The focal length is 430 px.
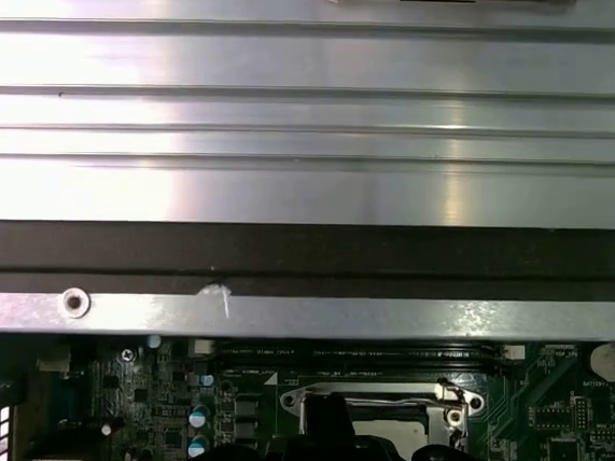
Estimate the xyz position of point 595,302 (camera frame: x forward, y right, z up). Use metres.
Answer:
(0.071, 0.048, -0.012)

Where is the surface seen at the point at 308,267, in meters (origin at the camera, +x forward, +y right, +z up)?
(0.070, 0.000, -0.006)

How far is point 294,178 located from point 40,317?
19.4 centimetres

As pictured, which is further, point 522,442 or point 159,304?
point 522,442

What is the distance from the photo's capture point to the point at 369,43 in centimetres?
25.5

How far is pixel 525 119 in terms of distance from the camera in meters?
0.26

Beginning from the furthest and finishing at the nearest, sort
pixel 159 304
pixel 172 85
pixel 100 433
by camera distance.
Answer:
pixel 172 85
pixel 100 433
pixel 159 304

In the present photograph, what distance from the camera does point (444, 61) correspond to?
0.839ft

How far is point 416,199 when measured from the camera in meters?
0.25

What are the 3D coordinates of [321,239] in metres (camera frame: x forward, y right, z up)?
(0.070, 0.002, -0.002)

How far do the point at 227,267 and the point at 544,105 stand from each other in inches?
10.08

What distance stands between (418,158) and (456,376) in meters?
0.12

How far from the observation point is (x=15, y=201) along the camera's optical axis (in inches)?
9.83

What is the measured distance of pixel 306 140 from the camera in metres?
0.25

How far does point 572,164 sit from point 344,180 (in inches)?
5.39

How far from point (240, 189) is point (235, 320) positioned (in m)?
0.19

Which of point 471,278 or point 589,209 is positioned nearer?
point 471,278

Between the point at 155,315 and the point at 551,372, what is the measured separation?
0.714 ft

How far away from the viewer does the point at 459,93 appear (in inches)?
10.01

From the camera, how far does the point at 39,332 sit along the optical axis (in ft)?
0.23

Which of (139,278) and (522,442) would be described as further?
(522,442)

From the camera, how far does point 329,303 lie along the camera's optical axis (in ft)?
0.23

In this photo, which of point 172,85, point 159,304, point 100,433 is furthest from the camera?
point 172,85
